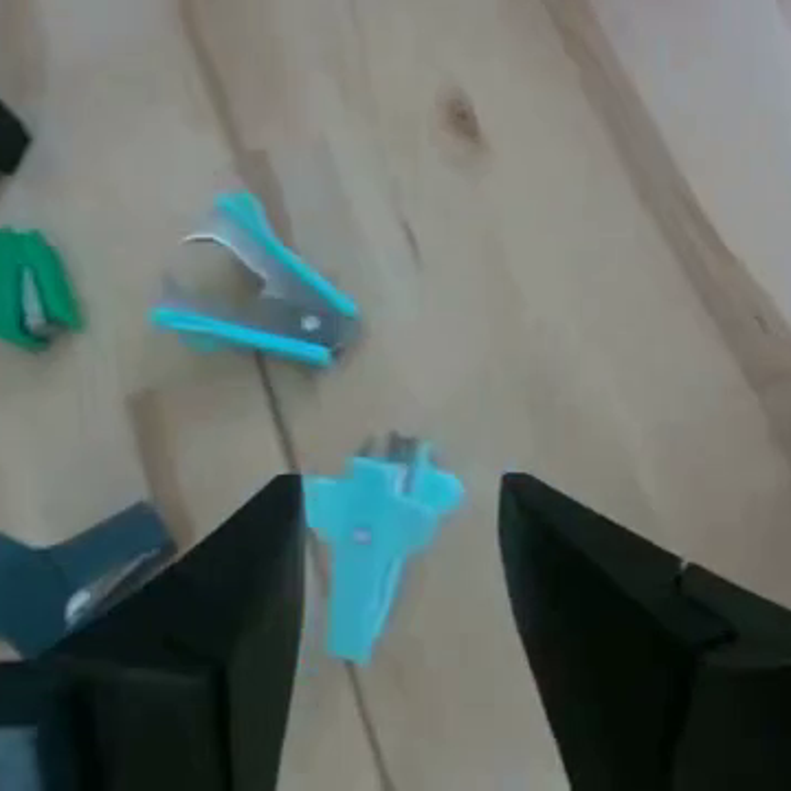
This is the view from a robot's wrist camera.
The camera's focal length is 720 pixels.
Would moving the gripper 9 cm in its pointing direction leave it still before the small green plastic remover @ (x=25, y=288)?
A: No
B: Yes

B

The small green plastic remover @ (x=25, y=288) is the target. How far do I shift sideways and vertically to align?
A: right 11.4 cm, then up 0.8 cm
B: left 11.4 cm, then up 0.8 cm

B

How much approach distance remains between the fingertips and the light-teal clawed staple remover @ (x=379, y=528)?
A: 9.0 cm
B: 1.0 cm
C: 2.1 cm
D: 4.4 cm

D

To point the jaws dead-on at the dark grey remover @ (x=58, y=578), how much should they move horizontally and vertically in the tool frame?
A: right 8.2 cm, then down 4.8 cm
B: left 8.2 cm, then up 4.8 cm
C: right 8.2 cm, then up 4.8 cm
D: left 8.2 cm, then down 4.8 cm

D

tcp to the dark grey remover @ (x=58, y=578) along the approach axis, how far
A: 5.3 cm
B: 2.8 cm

A

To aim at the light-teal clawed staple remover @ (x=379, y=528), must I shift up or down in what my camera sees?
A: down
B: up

A

